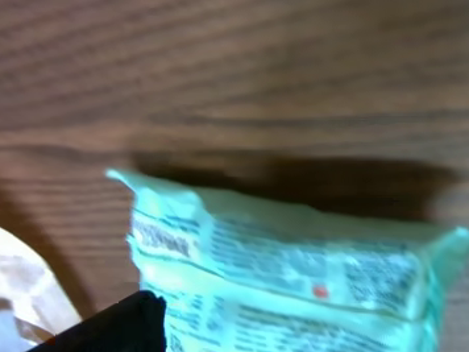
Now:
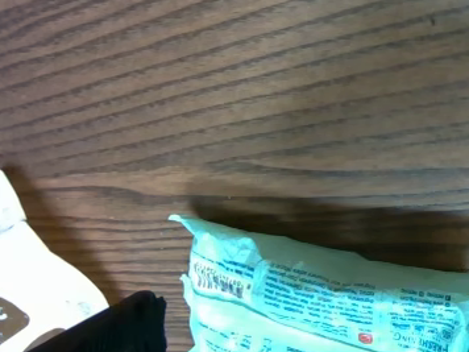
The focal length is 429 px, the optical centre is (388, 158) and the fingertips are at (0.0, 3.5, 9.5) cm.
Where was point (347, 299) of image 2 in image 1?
[298, 252]
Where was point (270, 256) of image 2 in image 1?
[216, 211]
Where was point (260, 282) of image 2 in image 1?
[206, 238]
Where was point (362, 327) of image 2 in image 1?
[316, 281]
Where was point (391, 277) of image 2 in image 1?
[345, 228]
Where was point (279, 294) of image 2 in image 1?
[227, 250]
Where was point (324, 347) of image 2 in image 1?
[278, 303]
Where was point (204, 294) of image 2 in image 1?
[150, 254]
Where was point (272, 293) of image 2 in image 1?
[219, 249]
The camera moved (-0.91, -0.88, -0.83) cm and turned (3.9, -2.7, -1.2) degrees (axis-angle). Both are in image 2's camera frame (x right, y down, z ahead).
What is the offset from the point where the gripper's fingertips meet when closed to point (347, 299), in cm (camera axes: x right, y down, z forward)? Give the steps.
Same point in image 1: (298, 252)
Lens distortion: small
Corrected for the turn = (298, 252) rotated by (-3.9, 2.7, 1.2) degrees = (315, 280)
Parallax in x = 315 − 347 = -32 px
Pixels from centre = 315 − 388 = -73 px
Depth = (focal length × move right − pixels from centre × move ahead) ÷ parallax = (429 × (-0.91) − (-73) × (-0.83)) ÷ (-32) = (-390.39 − 60.59) ÷ (-32) = -450.98 ÷ (-32) = 14.1 cm
Right of the camera = (x − centre x) × depth ÷ focal length = (347 − 388) × 14.1 ÷ 429 = -1.3 cm
Down from the camera = (y − centre y) × depth ÷ focal length = (299 − 158) × 14.1 ÷ 429 = 4.6 cm
Offset = (right, down, depth) − fingertips = (-1.3, 4.6, 14.1) − (0.0, 3.5, 9.5) = (-1.3, 1.1, 4.6) cm
Is that point where the fingertips would close? no
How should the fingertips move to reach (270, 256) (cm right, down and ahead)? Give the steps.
Same point in image 1: (216, 211)
Lens distortion: small
Corrected for the turn = (216, 211) rotated by (-3.9, 2.7, 1.2) degrees = (236, 236)
Parallax in x = 236 − 270 = -34 px
Pixels from centre = 236 − 388 = -152 px
Depth = (focal length × move right − pixels from centre × move ahead) ÷ parallax = (429 × (-0.91) − (-152) × (-0.83)) ÷ (-34) = (-390.39 − 126.16) ÷ (-34) = -516.55 ÷ (-34) = 15.2 cm
Right of the camera = (x − centre x) × depth ÷ focal length = (270 − 388) × 15.2 ÷ 429 = -4.2 cm
Down from the camera = (y − centre y) × depth ÷ focal length = (256 − 158) × 15.2 ÷ 429 = 3.5 cm
Offset = (right, down, depth) − fingertips = (-4.2, 3.5, 15.2) − (0.0, 3.5, 9.5) = (-4.2, 0.0, 5.7) cm
Is that point where the fingertips would close? no
